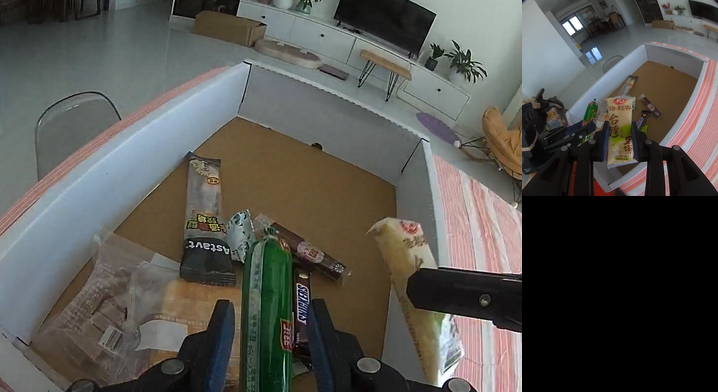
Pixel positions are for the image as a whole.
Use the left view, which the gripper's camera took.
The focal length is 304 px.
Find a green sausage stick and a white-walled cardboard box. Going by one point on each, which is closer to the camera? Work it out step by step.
Green sausage stick: pixel (266, 336), depth ≈ 9.9 cm
White-walled cardboard box: pixel (66, 208), depth ≈ 18.9 cm
Comparison: 9.9 < 18.9
Closer to the camera: green sausage stick
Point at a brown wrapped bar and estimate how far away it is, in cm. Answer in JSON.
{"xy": [308, 251], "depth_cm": 31.4}
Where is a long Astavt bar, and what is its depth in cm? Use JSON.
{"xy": [205, 222], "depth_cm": 26.2}
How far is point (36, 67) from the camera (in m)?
1.495
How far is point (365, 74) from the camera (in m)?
2.373
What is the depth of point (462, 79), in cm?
215.0
